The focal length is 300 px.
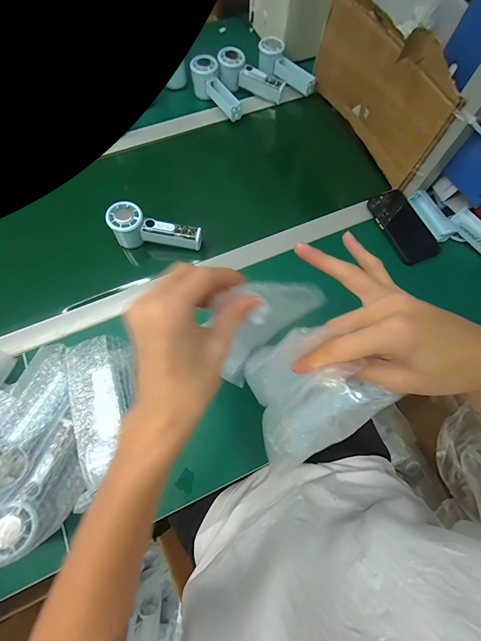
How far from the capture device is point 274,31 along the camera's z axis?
66.9 centimetres

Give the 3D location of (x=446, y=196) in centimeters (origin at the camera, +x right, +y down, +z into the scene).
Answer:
(38.6, -23.2, 56.5)

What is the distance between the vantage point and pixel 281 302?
0.871ft

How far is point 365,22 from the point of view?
50.7 cm

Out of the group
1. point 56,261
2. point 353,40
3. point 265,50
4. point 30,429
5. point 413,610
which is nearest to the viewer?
point 413,610

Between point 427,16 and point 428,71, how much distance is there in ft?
1.498

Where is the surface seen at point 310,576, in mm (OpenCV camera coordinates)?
(63, 230, 271)

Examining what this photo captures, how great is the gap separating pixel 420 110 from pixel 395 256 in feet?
0.747

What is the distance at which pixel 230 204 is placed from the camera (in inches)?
29.40

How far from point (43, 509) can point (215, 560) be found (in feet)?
0.707

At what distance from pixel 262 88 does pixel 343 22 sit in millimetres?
177

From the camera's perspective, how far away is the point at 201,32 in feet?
2.479

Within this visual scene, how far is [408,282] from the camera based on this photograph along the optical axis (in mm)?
553

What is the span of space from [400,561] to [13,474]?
0.415 m

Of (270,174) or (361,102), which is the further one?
(270,174)

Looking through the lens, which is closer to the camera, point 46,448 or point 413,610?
point 413,610

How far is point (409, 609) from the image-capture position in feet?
0.679

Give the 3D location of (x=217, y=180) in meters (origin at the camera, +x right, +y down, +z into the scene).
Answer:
(-0.055, -0.333, 0.719)

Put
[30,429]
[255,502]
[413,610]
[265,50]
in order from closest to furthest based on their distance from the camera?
[413,610] < [30,429] < [255,502] < [265,50]

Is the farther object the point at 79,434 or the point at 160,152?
the point at 160,152

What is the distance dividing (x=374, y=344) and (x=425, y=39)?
482mm

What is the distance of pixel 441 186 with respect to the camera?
56.4 centimetres

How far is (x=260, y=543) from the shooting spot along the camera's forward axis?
360mm
